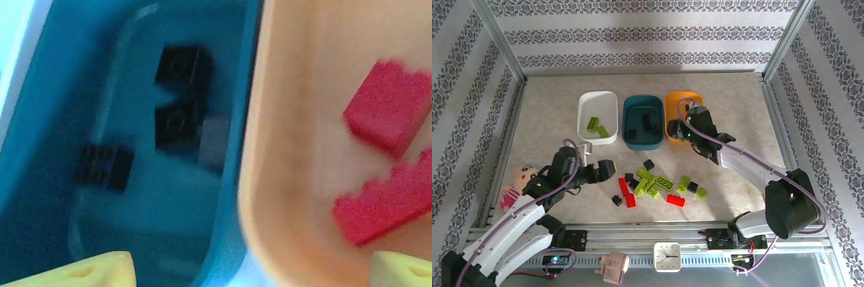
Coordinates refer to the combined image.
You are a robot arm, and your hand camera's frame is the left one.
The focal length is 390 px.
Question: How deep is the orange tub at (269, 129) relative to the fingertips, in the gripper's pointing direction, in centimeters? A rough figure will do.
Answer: 11 centimeters

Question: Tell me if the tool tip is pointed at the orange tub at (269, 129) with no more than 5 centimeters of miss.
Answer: yes

